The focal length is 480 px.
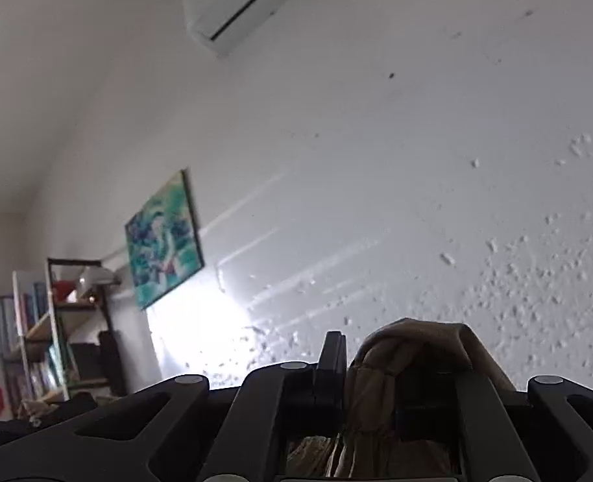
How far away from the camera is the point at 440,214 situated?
1.119m

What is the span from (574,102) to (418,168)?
0.417 meters

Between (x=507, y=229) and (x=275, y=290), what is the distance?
0.752 m

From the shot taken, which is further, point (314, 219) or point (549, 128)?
point (314, 219)

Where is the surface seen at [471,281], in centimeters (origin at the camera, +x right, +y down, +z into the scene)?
(39.8, 9.1, 105.4)

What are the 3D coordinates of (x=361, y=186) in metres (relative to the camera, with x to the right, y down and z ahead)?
(0.171, -0.146, 1.288)

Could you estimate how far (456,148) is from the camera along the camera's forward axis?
43.15 inches

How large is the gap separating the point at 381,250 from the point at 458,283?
0.232 metres

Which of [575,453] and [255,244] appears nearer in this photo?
[575,453]

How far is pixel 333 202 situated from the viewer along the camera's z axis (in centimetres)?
135.1

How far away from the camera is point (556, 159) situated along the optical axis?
928mm

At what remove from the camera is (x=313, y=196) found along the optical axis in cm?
140.7

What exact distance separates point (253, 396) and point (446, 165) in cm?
110.9

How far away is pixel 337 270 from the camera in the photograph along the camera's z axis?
1.330 m

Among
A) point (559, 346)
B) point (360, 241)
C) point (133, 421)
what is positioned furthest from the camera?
point (360, 241)

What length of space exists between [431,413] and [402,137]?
1178mm

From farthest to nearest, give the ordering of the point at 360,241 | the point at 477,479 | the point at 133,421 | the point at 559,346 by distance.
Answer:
the point at 360,241 > the point at 559,346 > the point at 133,421 > the point at 477,479

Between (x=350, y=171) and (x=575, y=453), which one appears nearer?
(x=575, y=453)

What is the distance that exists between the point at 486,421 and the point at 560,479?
16mm

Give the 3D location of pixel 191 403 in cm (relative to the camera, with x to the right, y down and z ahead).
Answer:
(-2.0, 2.9, 8.4)

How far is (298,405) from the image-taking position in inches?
3.64

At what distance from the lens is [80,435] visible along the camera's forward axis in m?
0.073

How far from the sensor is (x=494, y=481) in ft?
0.185
